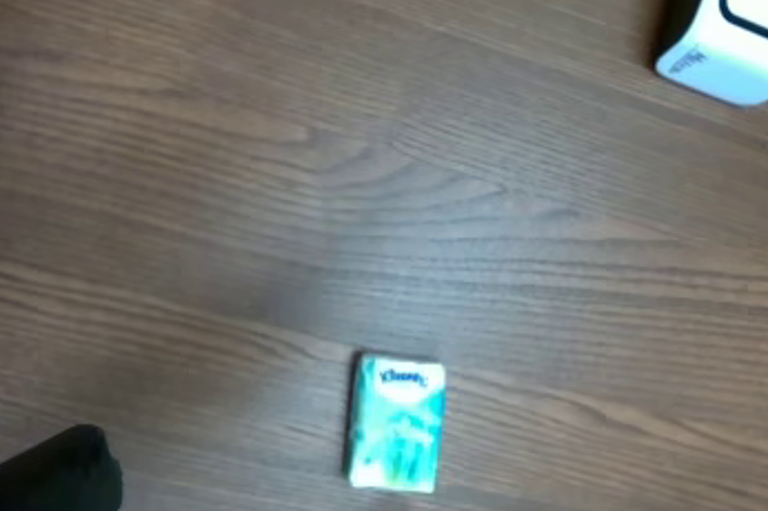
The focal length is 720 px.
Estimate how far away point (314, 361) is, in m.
0.436
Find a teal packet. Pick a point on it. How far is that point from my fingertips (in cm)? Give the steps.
Where the fingertips would meet: pixel (460, 469), depth ≈ 9.5 cm
Teal packet: pixel (398, 409), depth ≈ 41.8 cm
Ahead = object depth - fingertip depth = 41.8 - 9.5 = 32.3 cm
Right of the fingertips ≈ -3.9 cm
Down from the fingertips ≈ 8.0 cm
Distance = √(ahead² + right² + down²) = √(32.3² + (-3.9)² + 8.0²) = 33.5 cm
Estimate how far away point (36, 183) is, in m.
0.407
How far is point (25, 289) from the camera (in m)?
0.400
